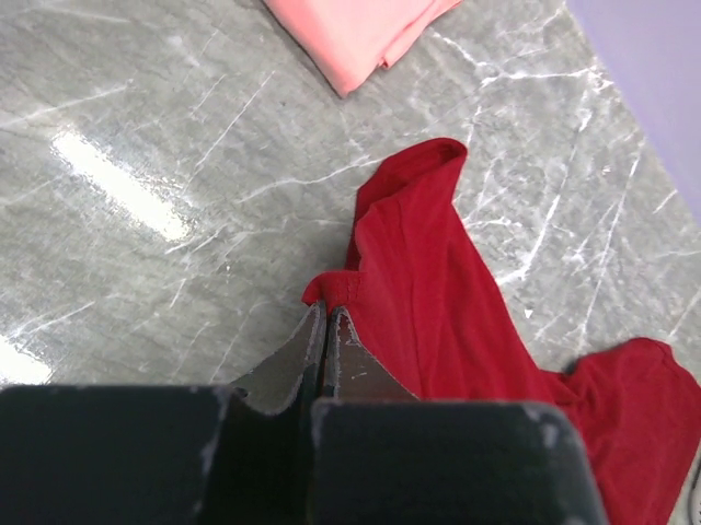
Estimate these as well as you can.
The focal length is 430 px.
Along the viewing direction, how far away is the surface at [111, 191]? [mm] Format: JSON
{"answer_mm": 252}

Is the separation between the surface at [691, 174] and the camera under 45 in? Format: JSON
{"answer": true}

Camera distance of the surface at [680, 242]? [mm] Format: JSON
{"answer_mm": 552}

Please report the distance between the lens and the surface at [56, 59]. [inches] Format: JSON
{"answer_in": 9.4}

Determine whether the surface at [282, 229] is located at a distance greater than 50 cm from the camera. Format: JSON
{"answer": false}

